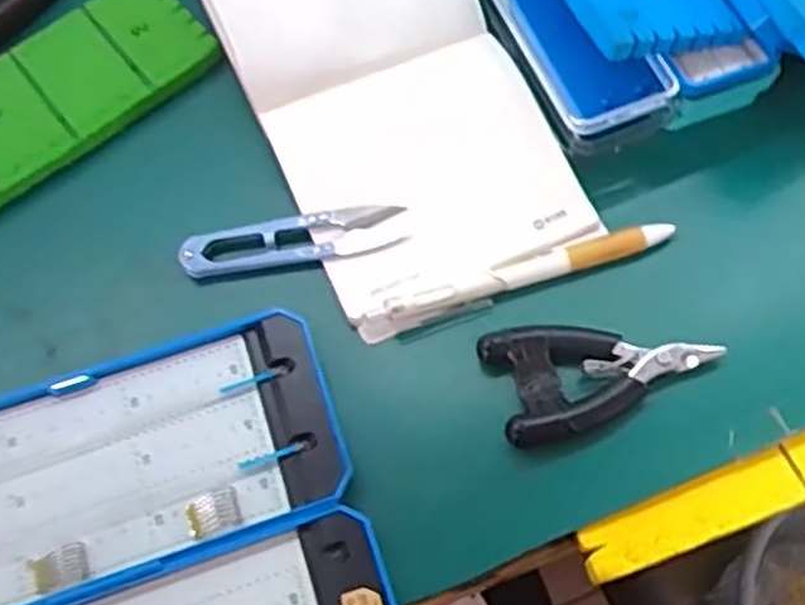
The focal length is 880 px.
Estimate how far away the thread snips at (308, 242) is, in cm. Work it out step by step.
Edges: (180, 262), (404, 227)
Actual span across the line of sight ≈ 10.3 cm
Apparent span = √((404 − 180)² + (262 − 227)²) = 227 px
Distance = focal length × actual span ÷ apparent span = 880 × 10.3 ÷ 227 = 39.9 cm
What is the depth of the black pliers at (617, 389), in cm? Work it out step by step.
Edges: (506, 422), (726, 348)
Actual span across the line of sight ≈ 9.7 cm
Apparent span = √((726 − 506)² + (422 − 348)²) = 232 px
Distance = focal length × actual span ÷ apparent span = 880 × 9.7 ÷ 232 = 36.8 cm
